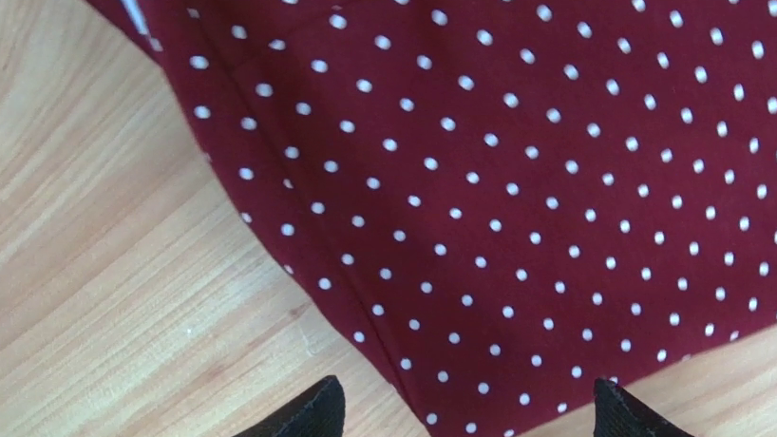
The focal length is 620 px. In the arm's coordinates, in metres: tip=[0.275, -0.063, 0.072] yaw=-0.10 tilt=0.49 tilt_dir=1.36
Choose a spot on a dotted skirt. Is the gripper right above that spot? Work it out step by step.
Dotted skirt: at (596, 177)
Where the gripper would land: (459, 306)
Offset right in the image ≈ 0.042 m
Offset up in the image ≈ 0.040 m
Image right, in the arm's axes = (cos(yaw), sin(yaw)) = (cos(-0.10), sin(-0.10)) = (0.995, -0.100)
Image up, in the arm's axes = (-sin(yaw), cos(yaw)) = (0.100, 0.995)
Move = offset right × image right + offset up × image up = 0.042 × (0.995, -0.100) + 0.040 × (0.100, 0.995) = (0.046, 0.036) m
New position = tip + move = (0.275, -0.063) + (0.046, 0.036) = (0.321, -0.027) m
Length of the move = √(0.046² + 0.036²) = 0.058 m
Lined up (within 0.02 m)? 0.058 ≥ 0.02, so no
